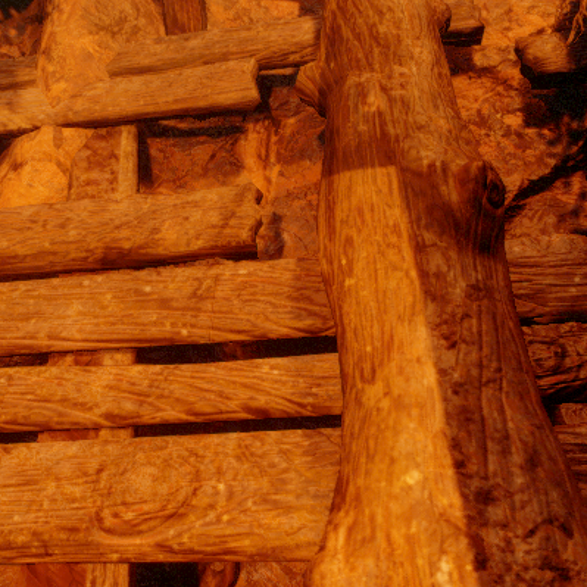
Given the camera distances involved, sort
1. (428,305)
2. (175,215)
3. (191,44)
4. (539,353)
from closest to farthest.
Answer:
(428,305), (539,353), (175,215), (191,44)

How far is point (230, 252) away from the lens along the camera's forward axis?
53.1 inches

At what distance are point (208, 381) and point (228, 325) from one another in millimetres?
156

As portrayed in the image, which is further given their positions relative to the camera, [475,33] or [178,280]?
[475,33]

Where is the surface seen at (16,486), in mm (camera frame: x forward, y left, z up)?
(966, 597, -417)

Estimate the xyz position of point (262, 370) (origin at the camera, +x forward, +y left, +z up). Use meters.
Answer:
(1.08, 0.07, -0.18)

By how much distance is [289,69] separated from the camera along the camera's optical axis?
7.39 ft

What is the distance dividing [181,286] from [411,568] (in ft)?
3.00

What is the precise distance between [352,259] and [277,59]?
1.32m

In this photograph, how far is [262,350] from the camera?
1598 mm

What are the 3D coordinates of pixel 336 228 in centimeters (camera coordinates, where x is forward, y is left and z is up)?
(102, -9, 13)

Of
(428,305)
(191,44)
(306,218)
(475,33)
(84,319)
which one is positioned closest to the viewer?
(428,305)

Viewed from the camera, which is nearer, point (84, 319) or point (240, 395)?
point (240, 395)

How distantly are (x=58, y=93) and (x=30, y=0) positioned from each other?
3.12 ft

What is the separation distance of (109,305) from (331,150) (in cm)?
69

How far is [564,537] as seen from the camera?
562 mm

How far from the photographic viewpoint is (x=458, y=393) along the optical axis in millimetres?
686

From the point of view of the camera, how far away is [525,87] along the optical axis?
184 centimetres

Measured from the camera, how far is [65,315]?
1251mm

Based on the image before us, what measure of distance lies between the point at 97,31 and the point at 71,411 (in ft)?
5.47

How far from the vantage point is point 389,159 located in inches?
40.4

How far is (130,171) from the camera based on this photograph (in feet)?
5.66
